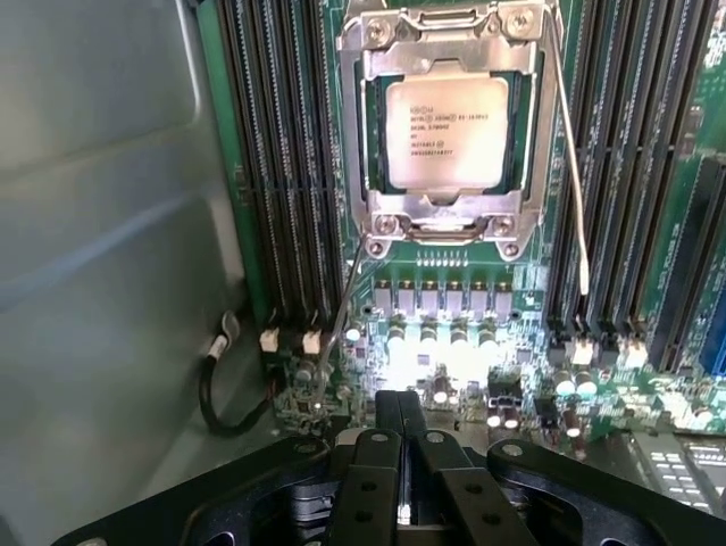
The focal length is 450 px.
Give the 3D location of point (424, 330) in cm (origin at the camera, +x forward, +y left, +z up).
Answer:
(20.6, -2.8, -2.7)

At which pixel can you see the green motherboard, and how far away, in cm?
(455, 341), 20.2 cm

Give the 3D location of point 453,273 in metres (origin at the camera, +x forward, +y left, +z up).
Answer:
(0.193, -0.039, 0.000)

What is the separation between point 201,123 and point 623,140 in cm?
15.6

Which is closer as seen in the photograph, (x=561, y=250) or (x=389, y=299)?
(x=561, y=250)

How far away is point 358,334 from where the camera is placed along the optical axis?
0.209 m

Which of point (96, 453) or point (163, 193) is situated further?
point (163, 193)

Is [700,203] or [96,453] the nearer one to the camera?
[96,453]

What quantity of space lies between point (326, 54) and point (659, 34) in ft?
0.358

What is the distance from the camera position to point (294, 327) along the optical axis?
20.7cm

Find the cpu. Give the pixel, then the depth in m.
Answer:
(445, 134), 0.161 m

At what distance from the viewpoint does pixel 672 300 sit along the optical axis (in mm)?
177

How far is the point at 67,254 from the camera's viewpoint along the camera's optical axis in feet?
0.374

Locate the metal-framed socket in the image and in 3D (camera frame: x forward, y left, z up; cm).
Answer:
(442,29), at (14.9, -2.7, 8.1)

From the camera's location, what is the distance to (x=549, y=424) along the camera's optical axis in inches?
8.14

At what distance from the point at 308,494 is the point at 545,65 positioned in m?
0.149

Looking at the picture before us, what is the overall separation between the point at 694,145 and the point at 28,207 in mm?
205

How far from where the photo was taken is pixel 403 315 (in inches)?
8.05

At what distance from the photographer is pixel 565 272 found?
0.593 ft

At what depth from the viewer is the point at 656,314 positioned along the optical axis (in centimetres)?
18.6

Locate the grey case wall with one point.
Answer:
(102, 229)
